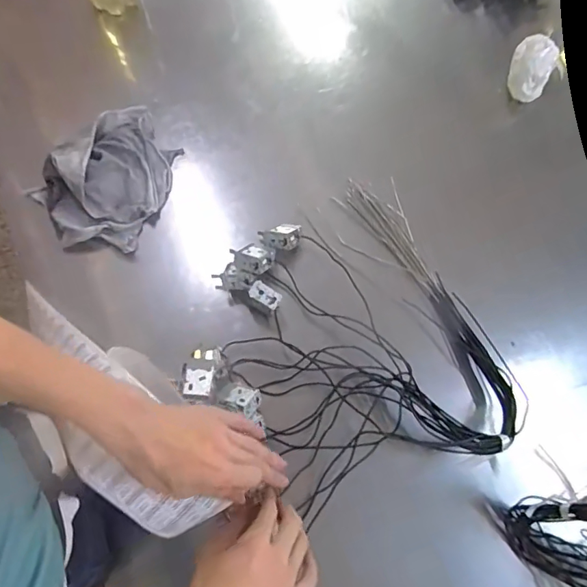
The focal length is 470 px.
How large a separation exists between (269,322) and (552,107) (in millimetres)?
565

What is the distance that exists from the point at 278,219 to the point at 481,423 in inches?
15.26

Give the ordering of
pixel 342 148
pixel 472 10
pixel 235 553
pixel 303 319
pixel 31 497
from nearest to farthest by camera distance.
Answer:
pixel 31 497
pixel 235 553
pixel 303 319
pixel 342 148
pixel 472 10

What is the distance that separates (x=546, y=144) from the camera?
0.76 metres

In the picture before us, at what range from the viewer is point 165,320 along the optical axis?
61.2 cm

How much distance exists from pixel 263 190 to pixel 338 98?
21.3 cm

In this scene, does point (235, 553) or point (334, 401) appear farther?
point (334, 401)

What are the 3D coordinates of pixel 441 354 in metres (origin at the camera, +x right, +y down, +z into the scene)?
(0.203, 0.083, 0.639)

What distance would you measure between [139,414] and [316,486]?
24.5cm

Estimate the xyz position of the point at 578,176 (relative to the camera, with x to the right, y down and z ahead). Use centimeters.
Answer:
(45.7, -18.8, 75.0)

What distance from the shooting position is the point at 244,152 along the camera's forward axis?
2.280ft

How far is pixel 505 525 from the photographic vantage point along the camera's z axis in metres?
0.57

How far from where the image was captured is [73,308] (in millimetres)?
628

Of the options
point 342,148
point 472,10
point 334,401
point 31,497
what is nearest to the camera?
point 31,497

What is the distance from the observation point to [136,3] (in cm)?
77.0

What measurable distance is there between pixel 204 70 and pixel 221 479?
656mm

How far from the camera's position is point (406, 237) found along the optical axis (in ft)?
2.19

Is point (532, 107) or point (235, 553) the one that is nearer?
point (235, 553)

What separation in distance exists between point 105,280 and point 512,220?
0.67 metres

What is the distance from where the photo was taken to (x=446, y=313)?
2.087 feet

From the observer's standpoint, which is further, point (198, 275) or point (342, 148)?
point (342, 148)

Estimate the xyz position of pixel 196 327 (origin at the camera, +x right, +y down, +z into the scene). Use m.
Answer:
(-0.127, 0.044, 0.609)

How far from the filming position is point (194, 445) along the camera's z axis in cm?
42.3
